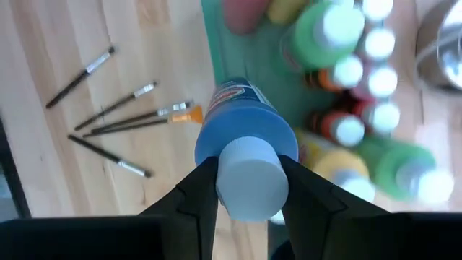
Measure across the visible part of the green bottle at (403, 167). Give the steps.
Actual size: about 4.7 cm
Edges: (395, 198), (411, 144)
Size in the image = sqrt((411 - 395)^2 + (198 - 144)^2) = 56 px
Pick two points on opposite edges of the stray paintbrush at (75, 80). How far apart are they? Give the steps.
Actual size: about 13.3 cm
Edges: (46, 107), (114, 47)
Size in the image = sqrt((114 - 46)^2 + (107 - 47)^2) = 91 px
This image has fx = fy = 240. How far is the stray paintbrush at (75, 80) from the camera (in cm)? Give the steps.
Depth = focal length * actual size / size in the image = 240 * 13.3 / 91 = 35.1 cm
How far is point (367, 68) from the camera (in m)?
0.222
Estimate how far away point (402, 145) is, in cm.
19.8
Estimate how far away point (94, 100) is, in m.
0.334
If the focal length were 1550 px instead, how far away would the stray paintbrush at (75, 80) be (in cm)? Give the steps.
Depth = focal length * actual size / size in the image = 1550 * 13.3 / 91 = 226.5 cm
